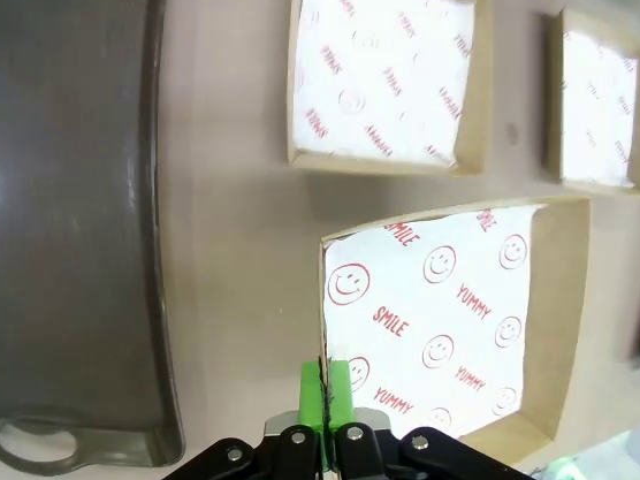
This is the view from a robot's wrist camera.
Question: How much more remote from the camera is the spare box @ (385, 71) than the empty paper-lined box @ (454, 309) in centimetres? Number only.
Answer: 10.7

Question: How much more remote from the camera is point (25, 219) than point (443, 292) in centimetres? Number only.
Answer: 8.7

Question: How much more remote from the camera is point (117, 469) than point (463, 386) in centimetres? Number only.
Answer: 12.9

